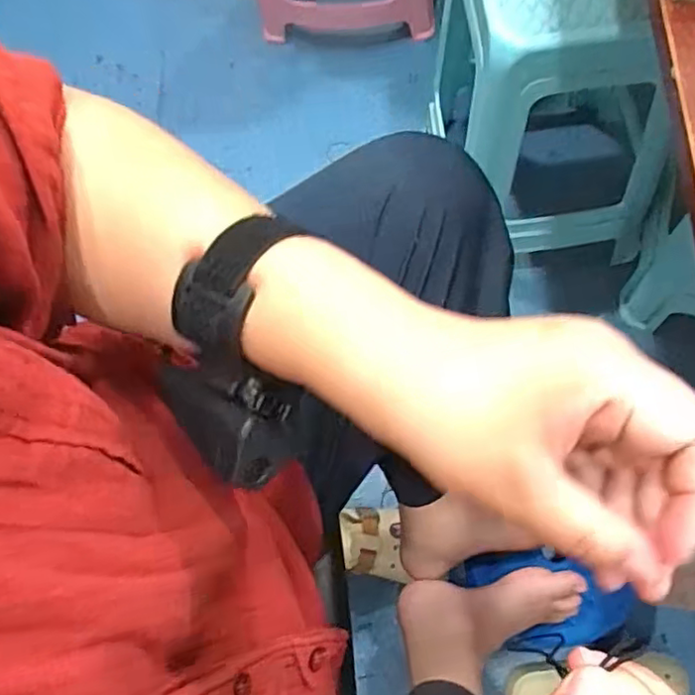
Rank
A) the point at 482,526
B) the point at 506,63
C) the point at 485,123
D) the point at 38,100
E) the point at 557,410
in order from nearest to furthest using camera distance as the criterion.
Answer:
the point at 557,410 → the point at 38,100 → the point at 482,526 → the point at 506,63 → the point at 485,123

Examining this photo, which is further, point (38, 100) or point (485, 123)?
point (485, 123)

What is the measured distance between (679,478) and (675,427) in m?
0.016

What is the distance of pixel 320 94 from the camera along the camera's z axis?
137.2 centimetres

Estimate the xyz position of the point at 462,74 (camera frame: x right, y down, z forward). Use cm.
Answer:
(19.3, -43.4, 102.5)

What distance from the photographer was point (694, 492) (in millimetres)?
166

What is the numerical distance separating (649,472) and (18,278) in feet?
0.762

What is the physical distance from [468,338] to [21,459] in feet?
0.460

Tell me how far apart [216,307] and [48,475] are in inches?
3.16

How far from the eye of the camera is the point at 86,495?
21.5 cm

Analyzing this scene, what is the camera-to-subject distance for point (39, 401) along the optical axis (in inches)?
8.28

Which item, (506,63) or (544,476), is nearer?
(544,476)

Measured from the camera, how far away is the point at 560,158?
1157 millimetres

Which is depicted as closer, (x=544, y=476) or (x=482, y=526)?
(x=544, y=476)

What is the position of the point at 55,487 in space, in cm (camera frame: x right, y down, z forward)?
(-8.8, 4.4, 20.5)

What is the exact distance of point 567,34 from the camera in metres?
0.655

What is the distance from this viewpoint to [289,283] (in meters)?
0.239

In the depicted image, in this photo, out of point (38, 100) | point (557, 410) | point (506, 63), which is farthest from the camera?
point (506, 63)

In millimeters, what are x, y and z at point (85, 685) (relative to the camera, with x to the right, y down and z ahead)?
(-75, 100, 189)

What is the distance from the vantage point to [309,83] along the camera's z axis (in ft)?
4.484

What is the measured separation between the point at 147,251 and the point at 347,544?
74.2 centimetres

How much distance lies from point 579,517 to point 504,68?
2.066 ft

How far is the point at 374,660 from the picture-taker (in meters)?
0.892
